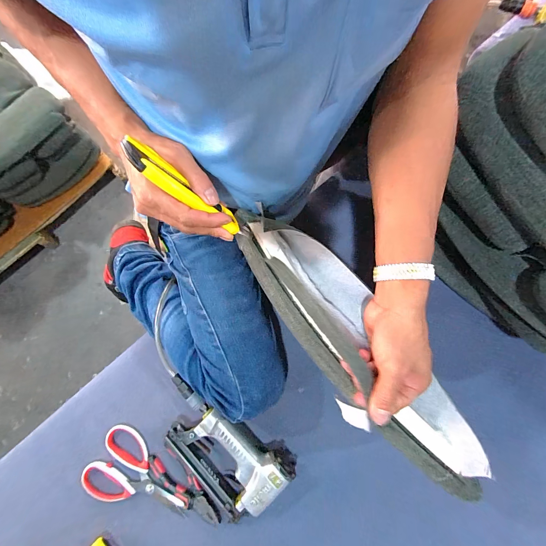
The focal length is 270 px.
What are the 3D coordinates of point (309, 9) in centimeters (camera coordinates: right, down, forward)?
(2.3, -16.7, 17.1)

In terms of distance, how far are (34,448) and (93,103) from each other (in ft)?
1.933

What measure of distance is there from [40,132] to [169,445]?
1.263m

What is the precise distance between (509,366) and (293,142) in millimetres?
565

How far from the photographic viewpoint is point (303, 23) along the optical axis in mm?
178

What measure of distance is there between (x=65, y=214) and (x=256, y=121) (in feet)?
4.909

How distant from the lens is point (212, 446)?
0.473m

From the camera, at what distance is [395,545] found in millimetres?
448

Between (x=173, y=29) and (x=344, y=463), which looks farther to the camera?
(x=344, y=463)

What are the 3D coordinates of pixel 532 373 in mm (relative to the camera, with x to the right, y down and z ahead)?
(465, 180, 482)

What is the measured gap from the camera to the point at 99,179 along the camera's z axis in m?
1.365

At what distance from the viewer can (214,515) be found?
1.465ft

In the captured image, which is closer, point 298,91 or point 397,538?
point 298,91

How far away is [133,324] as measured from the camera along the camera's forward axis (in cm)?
125.1

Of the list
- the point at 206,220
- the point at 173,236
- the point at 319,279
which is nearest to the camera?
the point at 206,220

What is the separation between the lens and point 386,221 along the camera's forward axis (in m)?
0.286

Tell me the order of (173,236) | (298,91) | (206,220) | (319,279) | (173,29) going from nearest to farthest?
(173,29)
(298,91)
(206,220)
(319,279)
(173,236)

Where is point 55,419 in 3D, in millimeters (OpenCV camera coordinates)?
(-412, 277, 511)

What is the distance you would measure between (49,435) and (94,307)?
92.3cm

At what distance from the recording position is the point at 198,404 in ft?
1.500

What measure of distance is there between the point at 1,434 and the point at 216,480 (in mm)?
1414

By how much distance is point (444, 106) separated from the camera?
25.4cm
